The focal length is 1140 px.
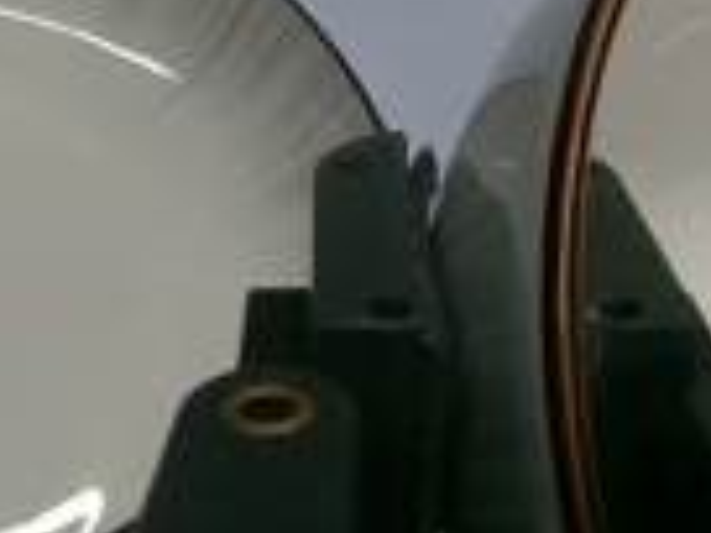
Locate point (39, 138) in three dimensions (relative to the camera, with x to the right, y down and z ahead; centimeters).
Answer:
(-6.0, -2.4, 21.3)

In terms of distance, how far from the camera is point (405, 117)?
240mm

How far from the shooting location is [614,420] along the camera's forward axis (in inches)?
2.85

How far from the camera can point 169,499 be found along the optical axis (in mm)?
64

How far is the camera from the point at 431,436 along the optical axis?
0.079 metres

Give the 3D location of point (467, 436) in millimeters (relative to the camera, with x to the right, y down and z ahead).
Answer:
(8, 12, 82)

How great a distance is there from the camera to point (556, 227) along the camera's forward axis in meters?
0.071

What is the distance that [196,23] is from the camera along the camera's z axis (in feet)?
0.706

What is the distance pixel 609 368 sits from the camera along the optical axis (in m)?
0.072

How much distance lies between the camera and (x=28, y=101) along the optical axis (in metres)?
0.215

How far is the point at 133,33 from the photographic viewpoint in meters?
0.218

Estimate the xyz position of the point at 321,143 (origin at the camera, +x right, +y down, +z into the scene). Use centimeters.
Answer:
(-0.6, -2.3, 20.7)
